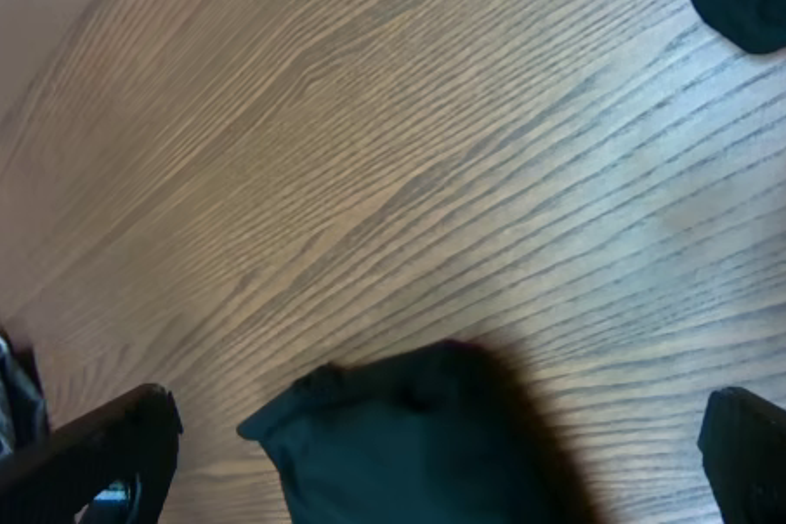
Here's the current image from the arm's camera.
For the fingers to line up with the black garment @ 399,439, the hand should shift 0.021 m to the left.
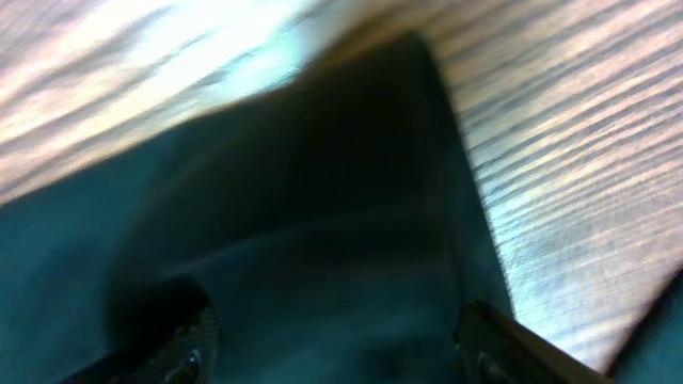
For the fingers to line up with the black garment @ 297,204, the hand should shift 0.012 m to the left.
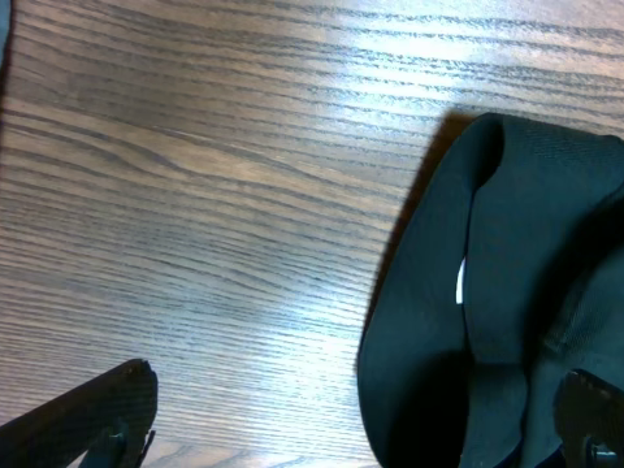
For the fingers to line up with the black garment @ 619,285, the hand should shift 0.122 m to the right.
